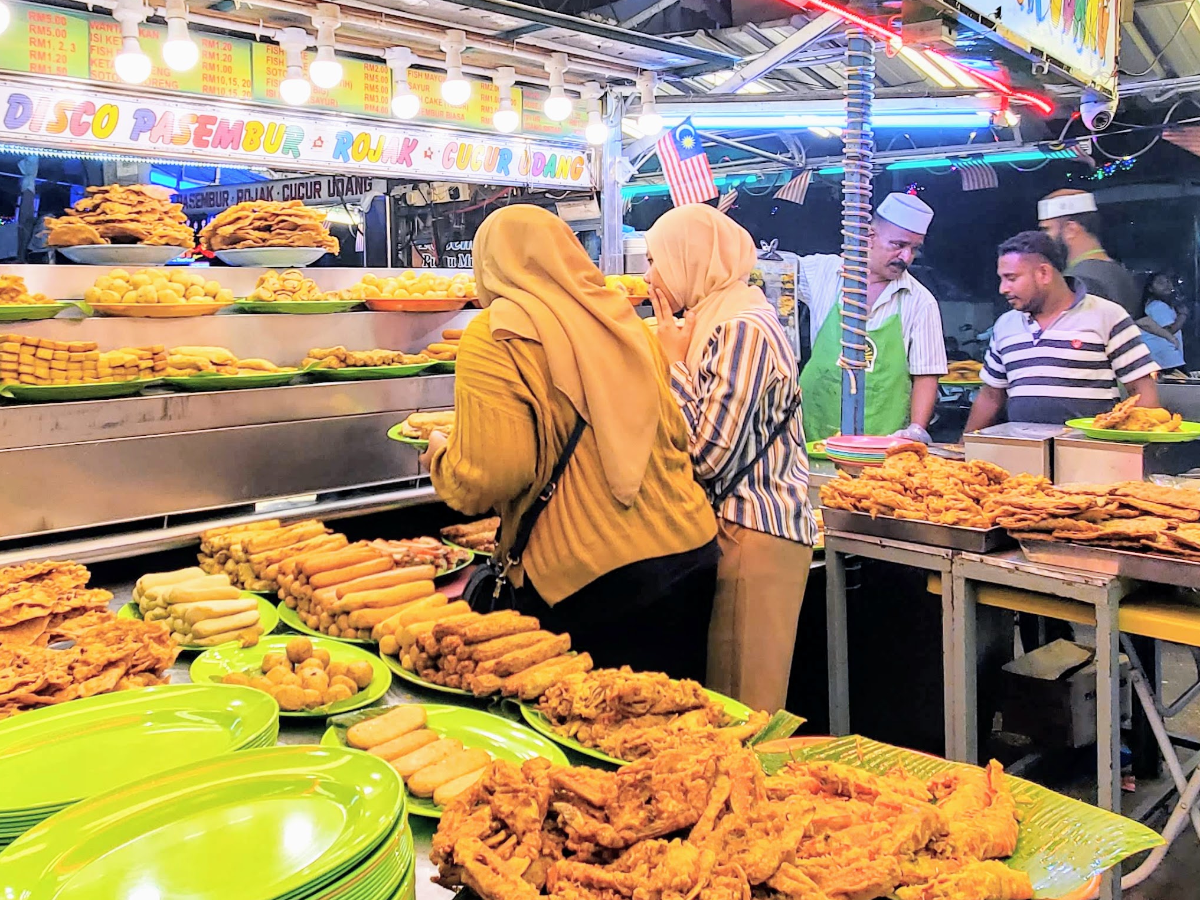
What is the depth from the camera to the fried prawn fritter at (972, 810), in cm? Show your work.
Edge pixels: (992, 761), (992, 859)
Real span across the line of sight: about 14.1 cm
Span in pixels = 859 - 761 = 98 px
Focal length: about 1060 px
Distance = focal length * real span / span in pixels = 1060 * 14.1 / 98 = 152.5 cm
